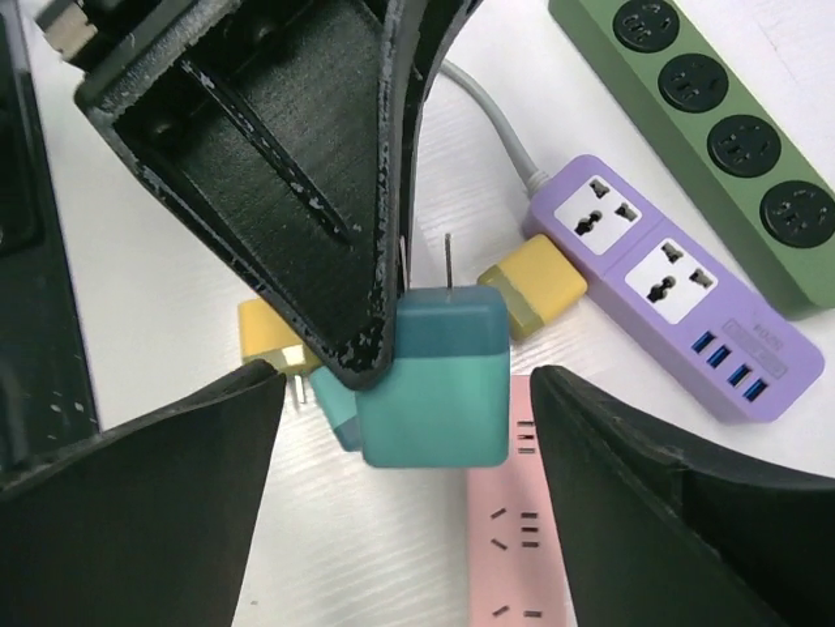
to line up with the gripper, the yellow plug at [538, 281] should go in the frame to the left.
In the image, the sideways direction away from the pink power strip for the gripper is left.
the depth move for the teal plug at [436, 412] to reach the pink power strip, relative to the camera, is farther
Pushing the teal plug at [436, 412] to the yellow plug at [538, 281] moves it, in depth from the camera, farther
The way the pink power strip must go, vertically in the frame, to land at the yellow plug at [538, 281] is up.
In this shot, the vertical image direction of the pink power strip with respect to the teal plug at [436, 412] is down.
